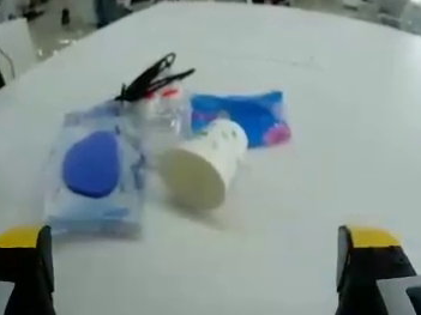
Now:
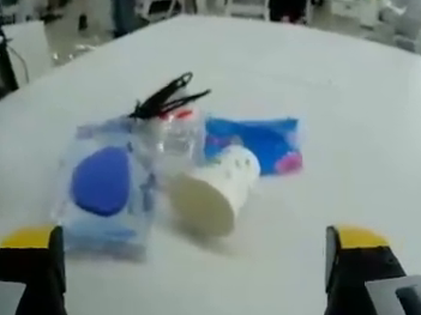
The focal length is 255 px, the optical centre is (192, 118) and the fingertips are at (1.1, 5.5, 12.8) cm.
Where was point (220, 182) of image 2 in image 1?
[207, 152]
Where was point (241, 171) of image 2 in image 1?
[228, 143]
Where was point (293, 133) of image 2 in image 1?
[278, 105]
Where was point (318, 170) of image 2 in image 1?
[305, 143]
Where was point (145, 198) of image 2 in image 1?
[136, 177]
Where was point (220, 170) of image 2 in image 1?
[207, 141]
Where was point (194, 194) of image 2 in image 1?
[184, 167]
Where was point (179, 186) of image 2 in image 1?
[168, 161]
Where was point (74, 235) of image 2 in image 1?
[69, 219]
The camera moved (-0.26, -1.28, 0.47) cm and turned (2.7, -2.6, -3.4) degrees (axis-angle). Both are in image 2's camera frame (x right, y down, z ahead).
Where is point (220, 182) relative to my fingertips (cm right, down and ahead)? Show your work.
In image 1: (207, 152)
Lens distortion: too large to triangulate
Depth ≈ 20.6 cm
Right of the camera = (x - centre x) · depth / focal length = (220 - 192) · 20.6 / 255 = 2.3 cm
Down from the camera = (y - centre y) · depth / focal length = (182 - 118) · 20.6 / 255 = 5.2 cm
Offset = (right, down, depth) - fingertips = (2.3, 5.2, 20.6) - (1.1, 5.5, 12.8) = (1.2, -0.3, 7.8) cm
Between the fingers? no
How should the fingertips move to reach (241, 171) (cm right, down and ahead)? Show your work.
In image 1: (228, 143)
Lens distortion: too large to triangulate
Depth ≈ 23.2 cm
Right of the camera ≈ 4.6 cm
Down from the camera ≈ 5.0 cm
Offset = (right, down, depth) - fingertips = (4.6, 5.0, 23.2) - (1.1, 5.5, 12.8) = (3.5, -0.5, 10.4) cm
Between the fingers? no
